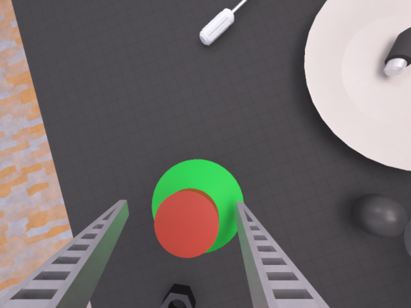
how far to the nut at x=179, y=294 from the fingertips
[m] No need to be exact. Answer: About 0.16 metres from the nut at x=179, y=294.
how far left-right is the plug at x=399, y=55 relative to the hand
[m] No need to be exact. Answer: Just about 0.22 metres to the right.
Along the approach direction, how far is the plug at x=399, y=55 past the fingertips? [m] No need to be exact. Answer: 0.13 metres or so.
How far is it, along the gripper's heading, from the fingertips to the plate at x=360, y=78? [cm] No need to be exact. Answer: 15 centimetres in the pointing direction.
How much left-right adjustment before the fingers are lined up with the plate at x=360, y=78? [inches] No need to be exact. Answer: Probably 8 inches to the right.
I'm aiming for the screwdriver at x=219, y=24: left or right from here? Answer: Looks like right.
